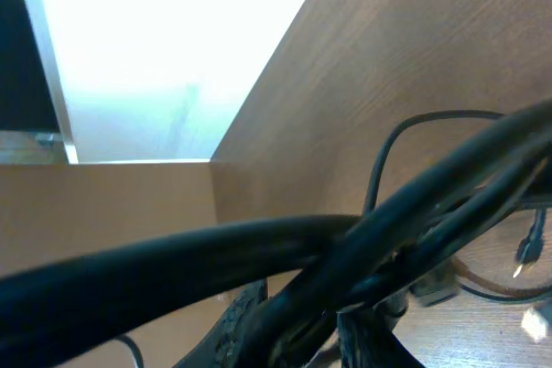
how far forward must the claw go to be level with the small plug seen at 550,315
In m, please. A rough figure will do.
0.13m

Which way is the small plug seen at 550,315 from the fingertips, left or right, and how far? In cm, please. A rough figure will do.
right 18cm

